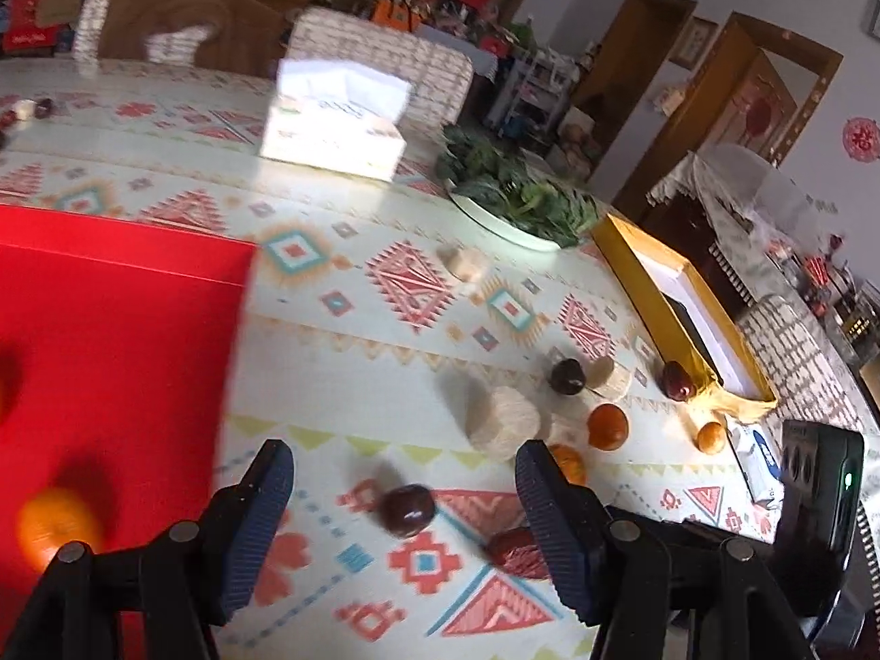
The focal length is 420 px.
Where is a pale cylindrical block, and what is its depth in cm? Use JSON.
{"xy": [503, 419], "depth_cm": 22.0}
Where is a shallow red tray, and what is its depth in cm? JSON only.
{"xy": [106, 324], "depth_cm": 19.2}
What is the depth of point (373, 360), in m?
0.256
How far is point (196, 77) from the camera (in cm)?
48.0
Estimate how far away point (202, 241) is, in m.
0.222
